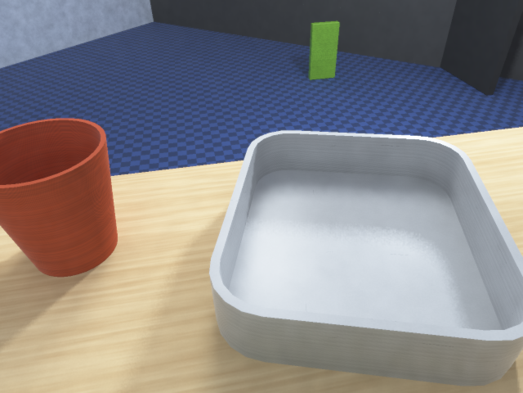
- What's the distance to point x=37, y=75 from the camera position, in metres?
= 2.57
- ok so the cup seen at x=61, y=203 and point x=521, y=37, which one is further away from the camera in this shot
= point x=521, y=37
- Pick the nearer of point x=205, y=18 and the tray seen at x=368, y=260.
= tray seen at x=368, y=260
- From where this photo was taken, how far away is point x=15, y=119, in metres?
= 2.05
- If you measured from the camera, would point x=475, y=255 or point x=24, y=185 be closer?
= point x=24, y=185
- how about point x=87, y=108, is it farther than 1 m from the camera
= yes
